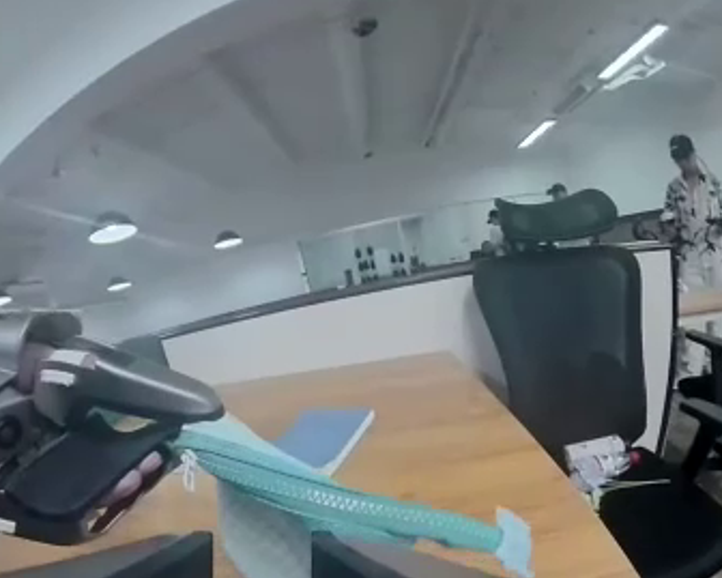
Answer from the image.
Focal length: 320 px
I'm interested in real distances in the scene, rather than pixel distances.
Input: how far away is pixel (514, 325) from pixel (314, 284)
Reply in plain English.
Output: Going straight from pixel (314, 284) to pixel (514, 325) covers 5.44 metres.
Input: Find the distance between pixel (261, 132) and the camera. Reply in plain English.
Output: From the lens, pixel (261, 132) is about 4.26 metres away.
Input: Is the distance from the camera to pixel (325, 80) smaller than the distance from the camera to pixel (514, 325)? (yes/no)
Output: No.
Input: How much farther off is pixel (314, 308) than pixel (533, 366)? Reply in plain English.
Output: Along the optical axis, pixel (314, 308) is offset behind pixel (533, 366) by 0.13 metres.
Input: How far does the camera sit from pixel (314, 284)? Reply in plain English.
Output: The depth of pixel (314, 284) is 6.16 metres.
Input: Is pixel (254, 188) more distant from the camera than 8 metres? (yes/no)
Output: No.
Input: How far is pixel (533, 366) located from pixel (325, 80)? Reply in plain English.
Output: Pixel (533, 366) and pixel (325, 80) are 3.96 metres apart.
